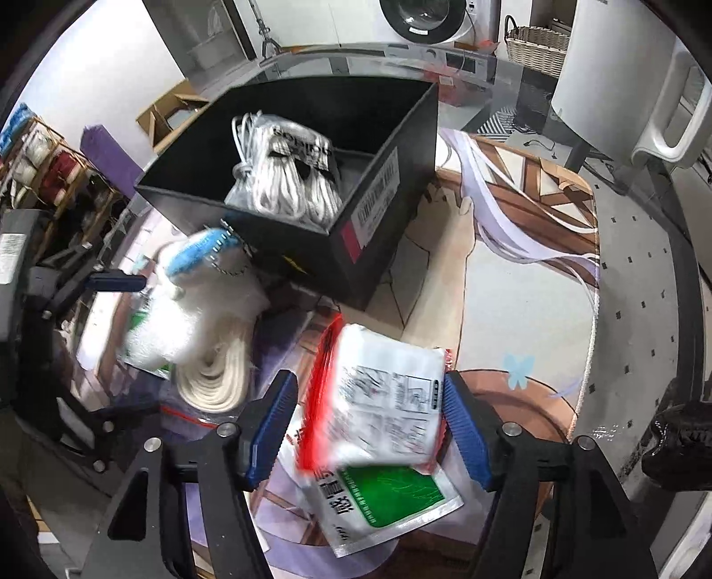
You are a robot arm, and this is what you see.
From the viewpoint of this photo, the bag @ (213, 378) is 13cm away.
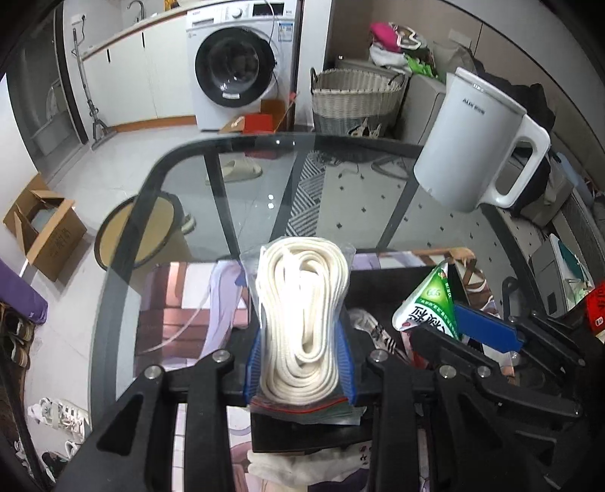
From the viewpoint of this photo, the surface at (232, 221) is 38cm away.
